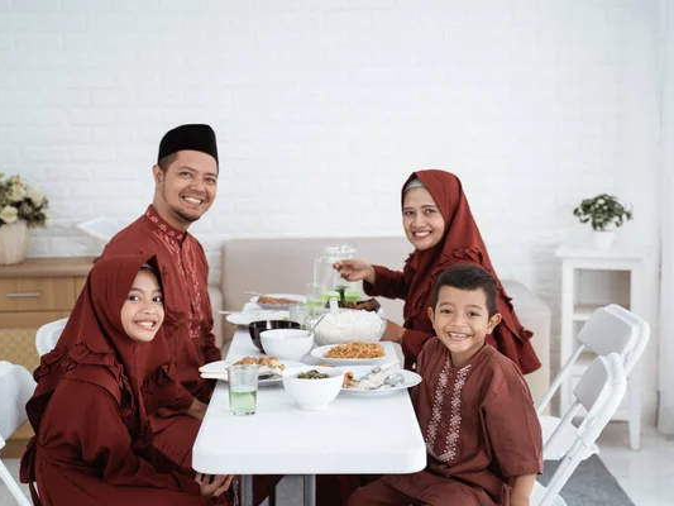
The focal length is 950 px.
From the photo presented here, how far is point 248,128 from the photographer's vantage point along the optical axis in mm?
4581

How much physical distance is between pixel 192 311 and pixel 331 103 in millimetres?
1819

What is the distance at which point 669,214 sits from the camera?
4288mm

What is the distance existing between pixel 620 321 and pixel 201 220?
236cm

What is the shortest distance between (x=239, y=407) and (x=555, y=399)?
9.47 ft

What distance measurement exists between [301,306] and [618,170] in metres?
2.33

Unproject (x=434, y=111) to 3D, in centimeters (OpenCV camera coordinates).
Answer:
(47, -69, 460)

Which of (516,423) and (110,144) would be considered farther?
(110,144)

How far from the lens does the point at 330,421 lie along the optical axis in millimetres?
1980

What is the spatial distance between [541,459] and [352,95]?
2.70 metres

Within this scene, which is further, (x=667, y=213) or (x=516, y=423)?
(x=667, y=213)

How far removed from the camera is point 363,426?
6.38 ft

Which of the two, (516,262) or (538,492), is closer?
(538,492)

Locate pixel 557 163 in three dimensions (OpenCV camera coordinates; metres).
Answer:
(1.08, -0.44, 4.62)

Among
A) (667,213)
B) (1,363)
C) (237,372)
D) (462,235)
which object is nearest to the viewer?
(237,372)

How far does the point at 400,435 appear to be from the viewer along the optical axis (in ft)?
6.20

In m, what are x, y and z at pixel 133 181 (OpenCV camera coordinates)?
(-0.99, -0.35, 4.59)

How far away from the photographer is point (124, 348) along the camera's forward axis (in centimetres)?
232

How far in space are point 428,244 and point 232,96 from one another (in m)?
1.85

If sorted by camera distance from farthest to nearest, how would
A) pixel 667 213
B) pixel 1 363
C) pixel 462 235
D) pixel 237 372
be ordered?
pixel 667 213 → pixel 462 235 → pixel 1 363 → pixel 237 372

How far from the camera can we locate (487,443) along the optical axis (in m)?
2.30

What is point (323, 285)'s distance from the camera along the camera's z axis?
3199 millimetres

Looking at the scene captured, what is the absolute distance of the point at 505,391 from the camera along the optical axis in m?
2.29
